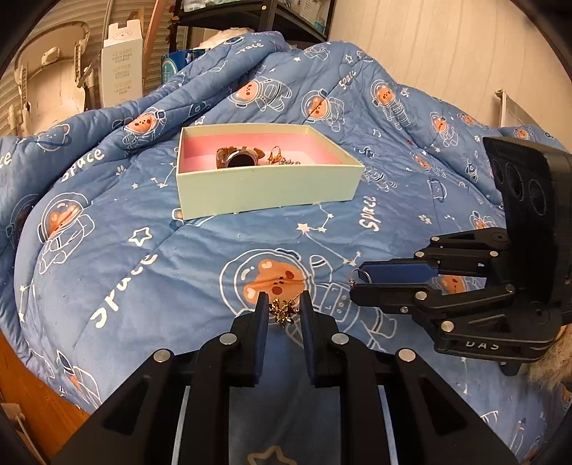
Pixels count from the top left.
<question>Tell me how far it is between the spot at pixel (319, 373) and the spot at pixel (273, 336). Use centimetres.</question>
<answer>6.4cm.</answer>
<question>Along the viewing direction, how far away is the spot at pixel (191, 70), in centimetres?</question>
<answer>34.9cm.</answer>
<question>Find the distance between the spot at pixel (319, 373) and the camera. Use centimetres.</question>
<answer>6.6cm.</answer>
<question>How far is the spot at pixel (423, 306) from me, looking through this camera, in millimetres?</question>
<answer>101mm.</answer>
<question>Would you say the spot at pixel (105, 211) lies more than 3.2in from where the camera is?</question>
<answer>Yes.</answer>
